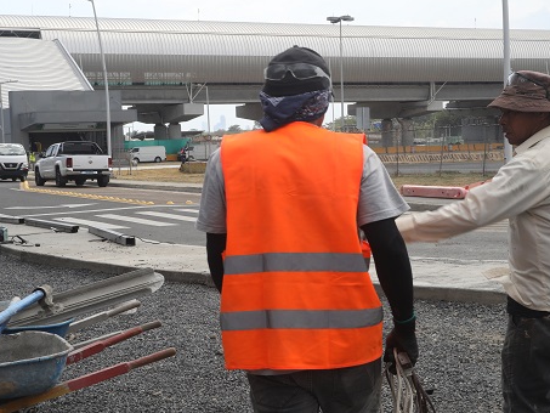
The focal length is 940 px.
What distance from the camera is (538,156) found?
3.73 metres

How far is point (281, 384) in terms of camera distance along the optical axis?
10.3 feet

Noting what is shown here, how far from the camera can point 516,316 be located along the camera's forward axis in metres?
3.84

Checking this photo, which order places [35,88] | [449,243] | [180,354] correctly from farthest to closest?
[35,88], [449,243], [180,354]

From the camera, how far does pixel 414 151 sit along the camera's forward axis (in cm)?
6477

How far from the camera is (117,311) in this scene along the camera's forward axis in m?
5.66

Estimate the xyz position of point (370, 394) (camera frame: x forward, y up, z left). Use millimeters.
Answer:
(3199, -636, -325)

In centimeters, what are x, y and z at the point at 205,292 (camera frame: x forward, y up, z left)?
(955, -87, 70)

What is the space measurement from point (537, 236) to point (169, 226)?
15.0m

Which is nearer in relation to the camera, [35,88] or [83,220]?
[83,220]

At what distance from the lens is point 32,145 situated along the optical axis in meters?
68.5

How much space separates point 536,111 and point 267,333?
5.05ft

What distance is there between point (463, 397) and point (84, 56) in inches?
3043

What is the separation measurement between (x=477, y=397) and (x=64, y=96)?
61.9 meters

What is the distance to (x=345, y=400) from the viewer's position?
3.15m

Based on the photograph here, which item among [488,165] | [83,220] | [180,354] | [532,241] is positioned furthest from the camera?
[488,165]

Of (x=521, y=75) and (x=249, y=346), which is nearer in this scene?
(x=249, y=346)

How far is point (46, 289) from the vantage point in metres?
4.64

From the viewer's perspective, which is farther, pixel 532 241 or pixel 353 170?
pixel 532 241

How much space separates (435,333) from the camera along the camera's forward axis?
7.25 meters

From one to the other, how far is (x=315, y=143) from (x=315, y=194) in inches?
6.8

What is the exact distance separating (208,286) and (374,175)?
22.6ft

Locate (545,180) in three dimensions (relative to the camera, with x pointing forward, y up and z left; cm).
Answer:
(368, 10, -105)
